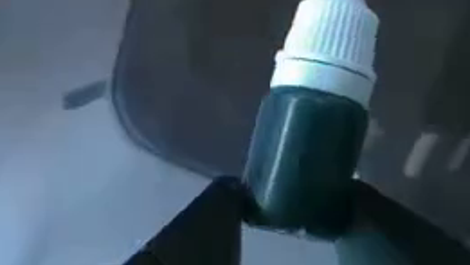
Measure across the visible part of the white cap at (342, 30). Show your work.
Real size ≈ 1.4 cm
Edges: (294, 20), (374, 38)
Size in the image = √((374 - 294)² + (38 - 20)²) = 82 px
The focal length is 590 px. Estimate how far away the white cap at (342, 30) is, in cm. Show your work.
Distance from the camera = focal length · real size / size in the image = 590 · 1.4 / 82 = 10.1 cm
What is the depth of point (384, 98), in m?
0.165
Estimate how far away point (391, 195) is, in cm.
17.1
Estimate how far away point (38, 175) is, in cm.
20.3
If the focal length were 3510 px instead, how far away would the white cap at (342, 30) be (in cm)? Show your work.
Distance from the camera = focal length · real size / size in the image = 3510 · 1.4 / 82 = 59.9 cm
